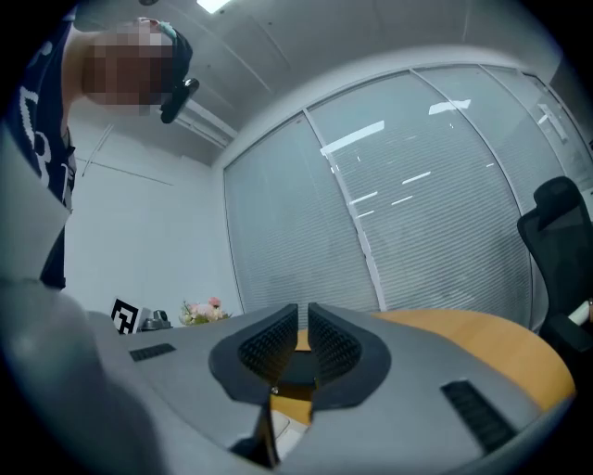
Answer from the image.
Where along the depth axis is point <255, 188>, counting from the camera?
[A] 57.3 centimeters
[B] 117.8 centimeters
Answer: [B]
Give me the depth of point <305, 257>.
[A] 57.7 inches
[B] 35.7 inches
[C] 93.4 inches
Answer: [B]
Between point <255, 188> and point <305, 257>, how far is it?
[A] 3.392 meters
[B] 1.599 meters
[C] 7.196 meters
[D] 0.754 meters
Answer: [D]
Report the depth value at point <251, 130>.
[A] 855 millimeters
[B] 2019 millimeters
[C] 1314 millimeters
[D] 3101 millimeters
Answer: [C]
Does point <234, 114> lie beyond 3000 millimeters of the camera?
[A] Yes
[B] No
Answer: [B]
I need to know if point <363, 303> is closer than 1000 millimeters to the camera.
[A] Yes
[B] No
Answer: [A]
